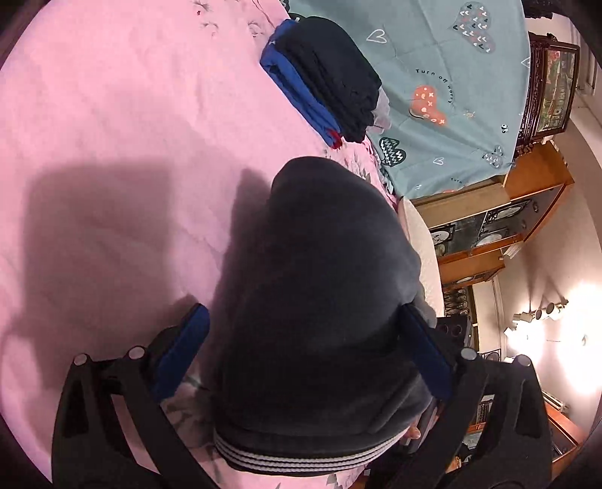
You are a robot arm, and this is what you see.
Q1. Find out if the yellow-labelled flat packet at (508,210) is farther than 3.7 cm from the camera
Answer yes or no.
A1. I can't find the yellow-labelled flat packet in this picture.

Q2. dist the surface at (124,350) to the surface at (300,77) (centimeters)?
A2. Approx. 33.1 cm.

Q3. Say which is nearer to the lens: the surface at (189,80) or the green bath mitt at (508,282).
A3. I don't see a green bath mitt.

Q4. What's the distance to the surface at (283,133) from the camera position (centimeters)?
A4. Approx. 24.4 cm.

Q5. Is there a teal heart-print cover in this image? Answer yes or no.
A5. Yes.

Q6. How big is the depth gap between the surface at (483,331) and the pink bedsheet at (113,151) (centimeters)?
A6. Approx. 271.8 cm.

